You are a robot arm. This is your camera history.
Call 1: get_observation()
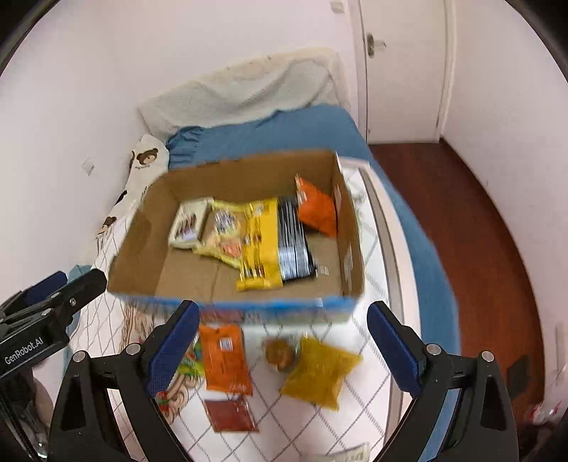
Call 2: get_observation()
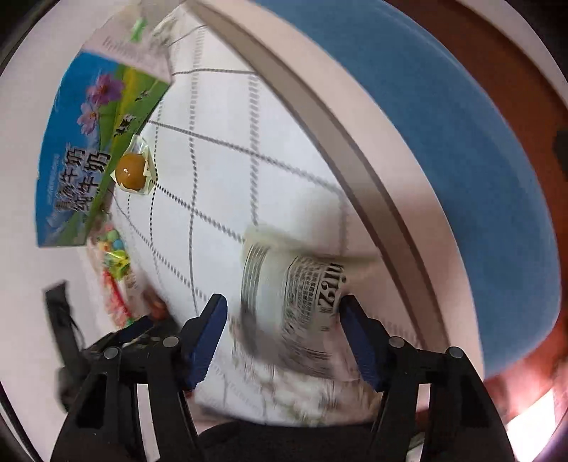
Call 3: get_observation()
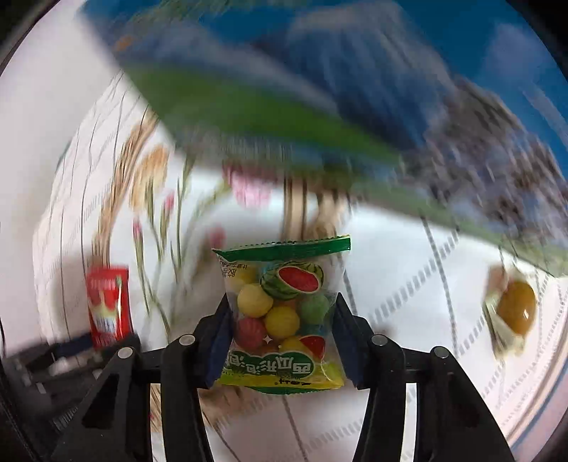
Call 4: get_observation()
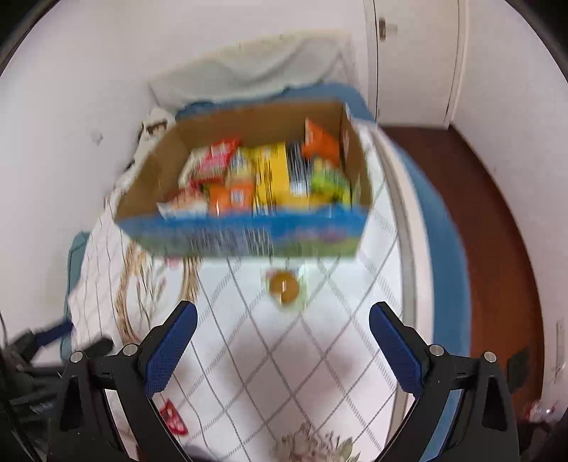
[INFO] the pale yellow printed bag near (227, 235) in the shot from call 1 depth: 389 millimetres
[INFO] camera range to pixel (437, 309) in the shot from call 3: 109 millimetres
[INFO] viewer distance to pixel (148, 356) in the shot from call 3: 64 millimetres
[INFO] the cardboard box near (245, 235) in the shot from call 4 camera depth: 270 millimetres
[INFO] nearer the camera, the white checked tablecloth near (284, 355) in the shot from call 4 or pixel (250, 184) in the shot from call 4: the white checked tablecloth near (284, 355) in the shot from call 4
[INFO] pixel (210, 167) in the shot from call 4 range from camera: 387 millimetres
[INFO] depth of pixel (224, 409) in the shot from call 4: 234 millimetres
